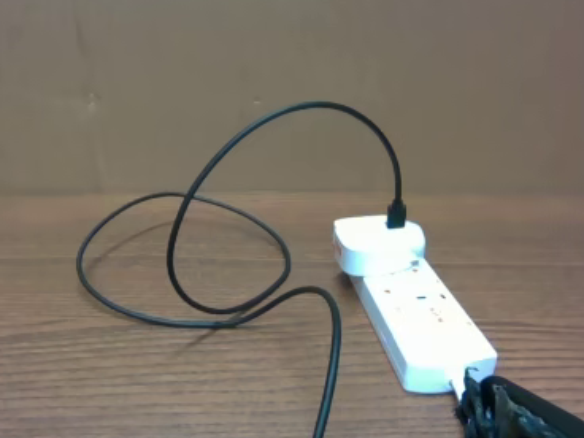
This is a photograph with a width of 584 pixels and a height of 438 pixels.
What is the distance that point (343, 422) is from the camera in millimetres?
323

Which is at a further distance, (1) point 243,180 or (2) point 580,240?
(1) point 243,180

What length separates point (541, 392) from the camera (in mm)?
356

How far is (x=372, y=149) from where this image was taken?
2.042ft

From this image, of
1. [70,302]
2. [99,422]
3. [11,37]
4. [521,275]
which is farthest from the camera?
[11,37]

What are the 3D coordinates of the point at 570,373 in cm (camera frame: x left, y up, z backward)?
(-18.6, -10.5, -37.5)

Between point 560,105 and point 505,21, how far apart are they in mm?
121

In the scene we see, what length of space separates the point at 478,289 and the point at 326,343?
15.5 centimetres

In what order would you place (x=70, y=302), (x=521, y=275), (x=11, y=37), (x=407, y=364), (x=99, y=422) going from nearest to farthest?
(x=99, y=422) → (x=407, y=364) → (x=70, y=302) → (x=521, y=275) → (x=11, y=37)

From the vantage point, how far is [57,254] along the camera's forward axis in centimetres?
47.9

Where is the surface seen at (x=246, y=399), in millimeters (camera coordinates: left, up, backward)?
(30, -117, -334)

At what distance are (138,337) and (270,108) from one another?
31.3cm

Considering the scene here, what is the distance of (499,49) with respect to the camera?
0.58m

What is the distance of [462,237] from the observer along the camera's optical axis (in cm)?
54.6

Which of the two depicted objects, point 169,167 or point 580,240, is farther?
point 169,167

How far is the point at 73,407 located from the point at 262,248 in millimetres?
241

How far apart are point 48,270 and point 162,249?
0.357 ft

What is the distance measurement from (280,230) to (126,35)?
0.887 feet

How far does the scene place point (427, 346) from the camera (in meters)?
0.35

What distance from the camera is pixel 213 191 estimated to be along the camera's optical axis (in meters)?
0.63

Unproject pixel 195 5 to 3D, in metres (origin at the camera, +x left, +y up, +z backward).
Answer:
(0.102, 0.226, -0.533)

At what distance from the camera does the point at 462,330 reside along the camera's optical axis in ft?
1.22

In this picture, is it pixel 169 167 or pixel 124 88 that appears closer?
pixel 124 88
